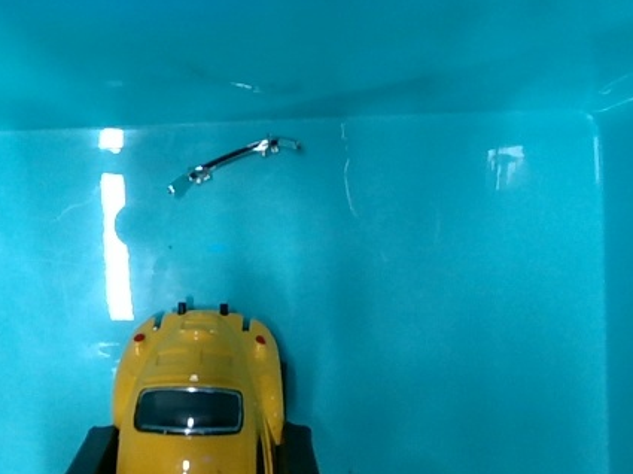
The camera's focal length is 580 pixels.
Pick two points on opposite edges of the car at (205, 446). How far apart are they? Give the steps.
Real size: about 4.1 cm
Opposite edges: (120, 448), (279, 446)
Size in the image = sqrt((279 - 120)^2 + (448 - 446)^2) = 159 px
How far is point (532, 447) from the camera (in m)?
0.185
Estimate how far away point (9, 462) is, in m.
0.182
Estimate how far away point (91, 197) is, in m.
0.178
